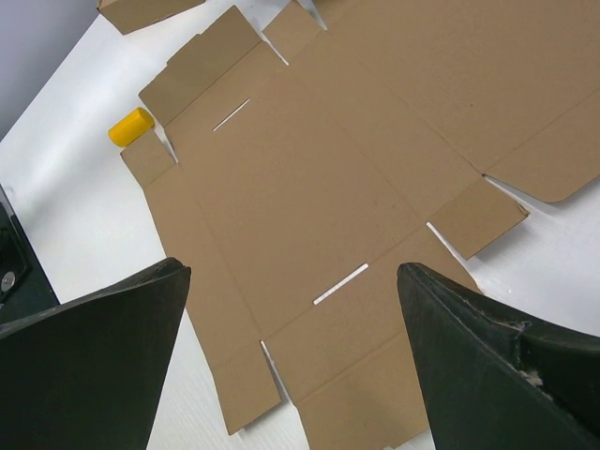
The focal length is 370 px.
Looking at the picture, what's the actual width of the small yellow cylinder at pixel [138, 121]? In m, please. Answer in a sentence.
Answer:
Width-wise, the small yellow cylinder at pixel [138, 121] comes in at 0.032 m.
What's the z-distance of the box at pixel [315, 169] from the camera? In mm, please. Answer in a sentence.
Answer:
Looking through the camera, the box at pixel [315, 169] is about 377 mm away.
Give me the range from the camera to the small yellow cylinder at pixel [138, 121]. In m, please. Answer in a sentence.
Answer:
The small yellow cylinder at pixel [138, 121] is at a depth of 0.486 m.
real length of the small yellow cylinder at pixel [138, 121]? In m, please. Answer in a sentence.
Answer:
In real life, the small yellow cylinder at pixel [138, 121] is about 0.063 m long.
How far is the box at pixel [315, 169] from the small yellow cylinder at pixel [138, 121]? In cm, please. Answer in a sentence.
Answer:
The actual distance between the box at pixel [315, 169] and the small yellow cylinder at pixel [138, 121] is close to 26.7 cm.
